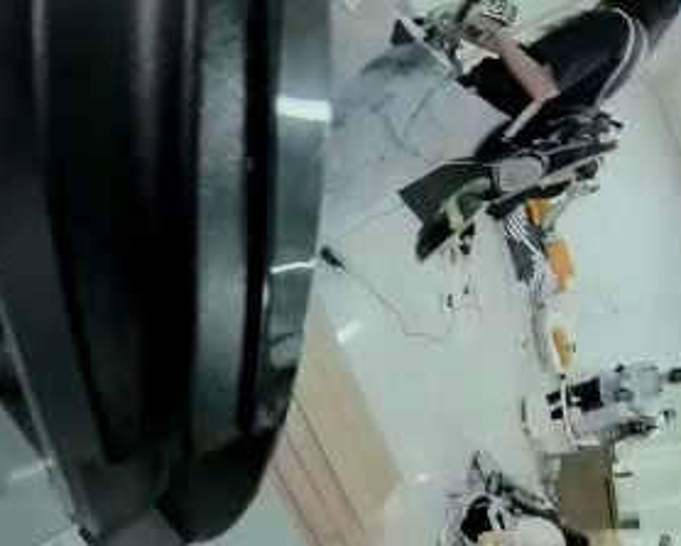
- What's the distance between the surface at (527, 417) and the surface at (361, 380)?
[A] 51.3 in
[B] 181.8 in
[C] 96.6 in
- C
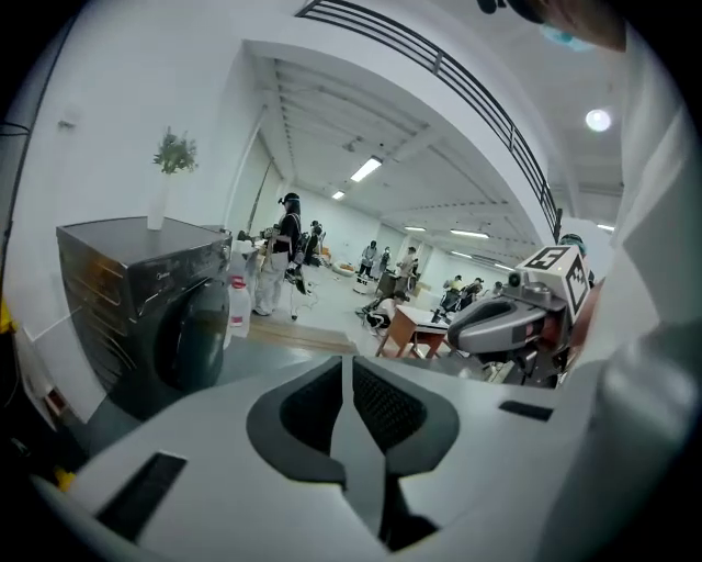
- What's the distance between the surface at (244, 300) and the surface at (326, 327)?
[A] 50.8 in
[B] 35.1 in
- A
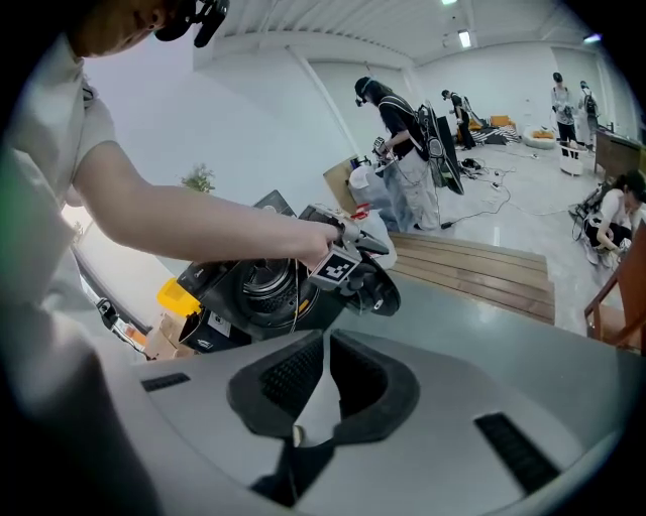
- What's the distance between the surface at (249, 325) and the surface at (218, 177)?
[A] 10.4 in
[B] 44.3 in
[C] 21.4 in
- B
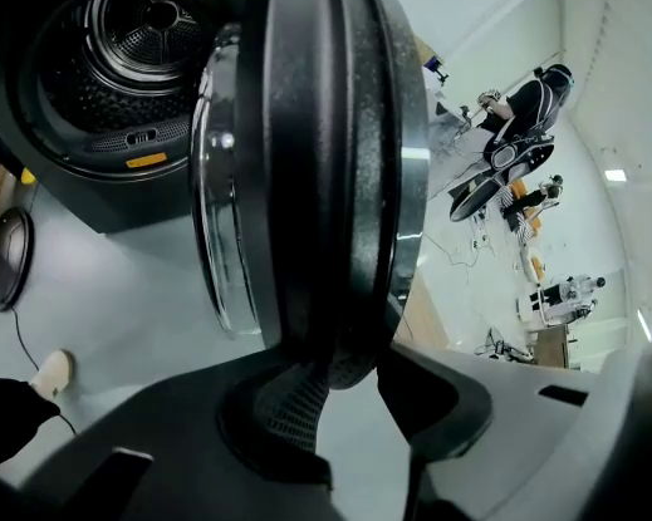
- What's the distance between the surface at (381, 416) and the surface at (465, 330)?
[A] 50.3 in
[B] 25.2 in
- A
